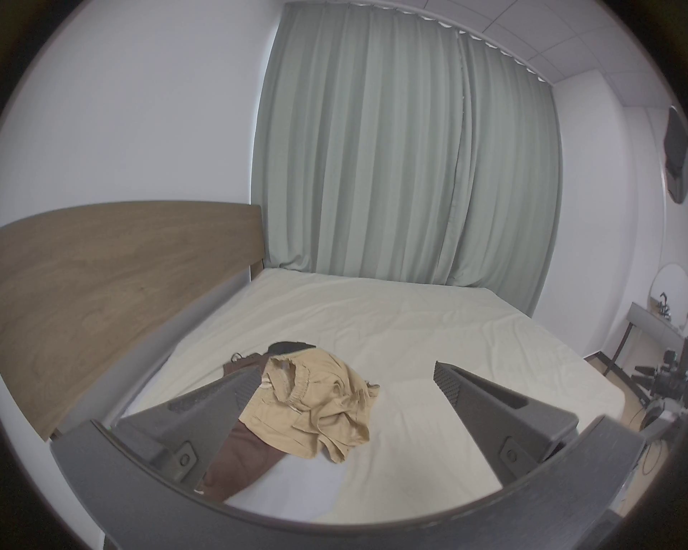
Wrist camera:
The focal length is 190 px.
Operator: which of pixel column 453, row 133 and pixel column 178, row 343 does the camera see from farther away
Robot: Pixel column 453, row 133
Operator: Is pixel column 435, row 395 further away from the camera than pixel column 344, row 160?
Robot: No
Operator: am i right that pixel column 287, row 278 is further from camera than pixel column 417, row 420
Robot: Yes
